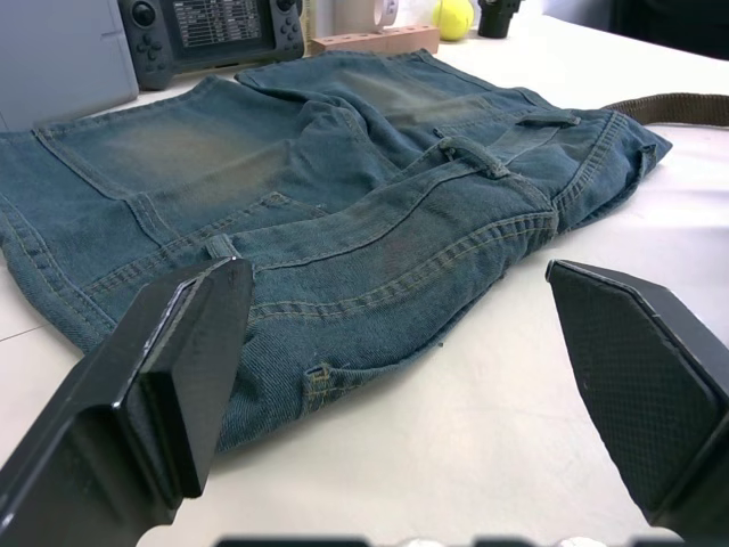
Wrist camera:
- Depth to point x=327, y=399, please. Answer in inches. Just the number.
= 7.1
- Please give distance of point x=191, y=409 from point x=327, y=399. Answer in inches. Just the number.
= 4.7
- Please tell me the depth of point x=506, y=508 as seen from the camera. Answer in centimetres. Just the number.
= 15.7
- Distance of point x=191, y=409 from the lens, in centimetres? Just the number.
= 6.5
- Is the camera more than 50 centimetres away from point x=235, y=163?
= No.
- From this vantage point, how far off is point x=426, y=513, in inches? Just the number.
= 6.1
